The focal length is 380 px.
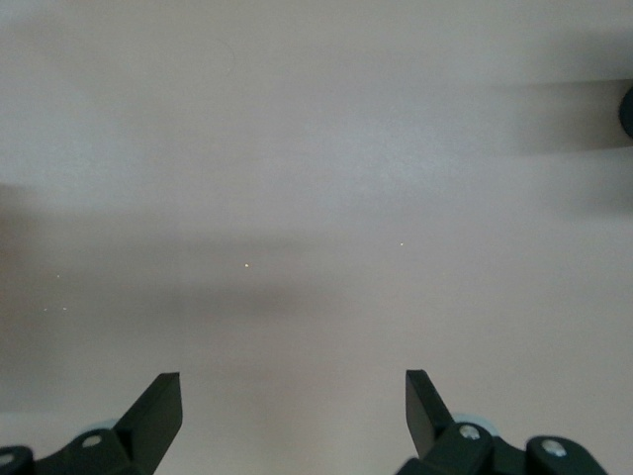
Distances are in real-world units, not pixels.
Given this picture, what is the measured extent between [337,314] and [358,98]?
334 mm

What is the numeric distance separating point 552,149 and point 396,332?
36.5cm

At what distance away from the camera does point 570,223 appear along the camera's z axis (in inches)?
22.93

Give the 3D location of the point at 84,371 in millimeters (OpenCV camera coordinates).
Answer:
(-396, 224, 641)

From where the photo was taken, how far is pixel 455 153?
576 mm

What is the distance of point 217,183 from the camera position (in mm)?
593

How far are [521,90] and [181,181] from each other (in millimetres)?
531

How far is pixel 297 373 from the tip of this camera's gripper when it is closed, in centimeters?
49.3

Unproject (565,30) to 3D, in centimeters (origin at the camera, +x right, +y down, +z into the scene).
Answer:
(35.6, -30.2, 54.7)

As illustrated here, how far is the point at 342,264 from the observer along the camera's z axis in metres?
0.60

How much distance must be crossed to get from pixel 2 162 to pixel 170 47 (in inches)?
12.76

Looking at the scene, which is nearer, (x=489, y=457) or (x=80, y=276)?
(x=489, y=457)

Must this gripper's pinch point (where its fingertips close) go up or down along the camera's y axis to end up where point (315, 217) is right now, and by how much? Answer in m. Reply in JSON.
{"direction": "up", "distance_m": 0.094}

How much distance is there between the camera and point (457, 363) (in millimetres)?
617

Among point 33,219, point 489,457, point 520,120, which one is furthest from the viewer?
point 33,219

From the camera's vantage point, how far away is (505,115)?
566 mm

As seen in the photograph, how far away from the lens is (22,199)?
23.80 inches

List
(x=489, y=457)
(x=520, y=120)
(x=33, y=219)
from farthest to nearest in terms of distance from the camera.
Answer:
(x=33, y=219)
(x=520, y=120)
(x=489, y=457)

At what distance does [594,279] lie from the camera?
0.59 metres

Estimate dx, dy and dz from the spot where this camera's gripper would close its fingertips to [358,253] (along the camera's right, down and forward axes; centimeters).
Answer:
(7.3, -3.7, 43.6)

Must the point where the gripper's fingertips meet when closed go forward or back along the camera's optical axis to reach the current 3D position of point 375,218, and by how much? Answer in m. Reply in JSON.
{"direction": "forward", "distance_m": 0.429}

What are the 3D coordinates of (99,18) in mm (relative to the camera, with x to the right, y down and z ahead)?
(-328, -329, 565)

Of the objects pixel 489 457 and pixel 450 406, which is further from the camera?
pixel 450 406

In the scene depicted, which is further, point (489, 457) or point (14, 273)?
point (14, 273)

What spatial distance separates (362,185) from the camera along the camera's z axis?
587 millimetres

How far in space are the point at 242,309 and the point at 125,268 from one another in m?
0.20

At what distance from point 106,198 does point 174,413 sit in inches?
21.65
